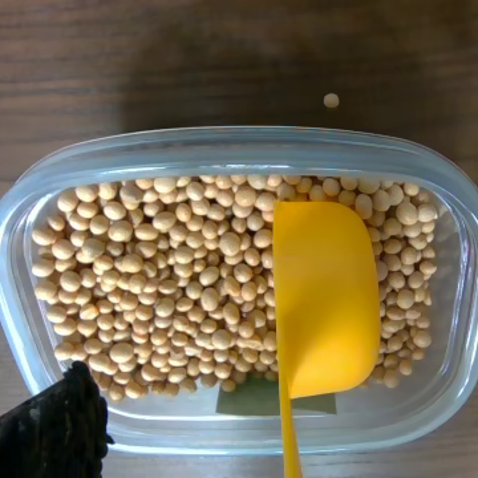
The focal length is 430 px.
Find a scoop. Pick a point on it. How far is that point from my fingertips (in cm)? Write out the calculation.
Where the fingertips would meet: at (300, 395), depth ≈ 9.5 cm
Scoop: at (324, 264), depth ≈ 13.0 cm
Forward = object depth - fingertip depth = 13.0 - 9.5 = 3.5 cm
Right of the fingertips ≈ 0.7 cm
Down from the fingertips ≈ -2.6 cm
Total distance = √(forward² + right² + down²) = √(3.5² + 0.7² + (-2.6)²) = 4.4 cm
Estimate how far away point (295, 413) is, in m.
0.170
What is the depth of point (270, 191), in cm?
14.6
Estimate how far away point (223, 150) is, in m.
0.119
